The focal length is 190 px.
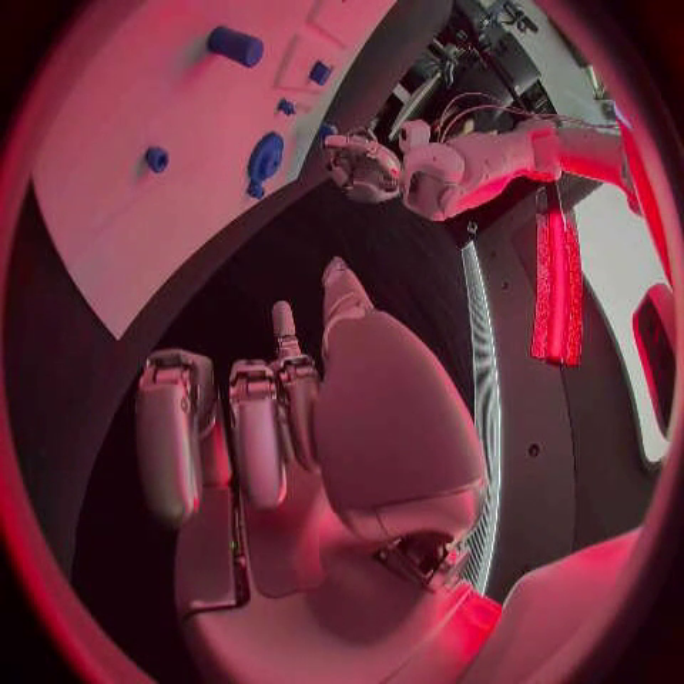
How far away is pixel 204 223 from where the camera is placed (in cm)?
18.3

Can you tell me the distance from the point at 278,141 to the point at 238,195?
0.079m

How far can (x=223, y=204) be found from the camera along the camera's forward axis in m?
0.196

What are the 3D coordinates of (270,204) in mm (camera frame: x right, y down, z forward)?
(-136, -224, 343)

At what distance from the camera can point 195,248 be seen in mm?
195

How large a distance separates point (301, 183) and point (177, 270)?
350 mm

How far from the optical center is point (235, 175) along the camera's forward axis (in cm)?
18.2

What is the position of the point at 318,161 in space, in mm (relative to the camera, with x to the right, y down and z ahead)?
(-46, -364, 407)

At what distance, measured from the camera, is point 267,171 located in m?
0.206

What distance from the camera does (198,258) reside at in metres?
0.229

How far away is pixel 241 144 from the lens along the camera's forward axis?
6.02 inches

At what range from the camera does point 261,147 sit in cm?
17.7

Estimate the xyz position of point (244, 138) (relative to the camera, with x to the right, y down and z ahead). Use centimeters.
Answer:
(-10.0, -17.6, 15.0)

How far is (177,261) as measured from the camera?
0.173 meters
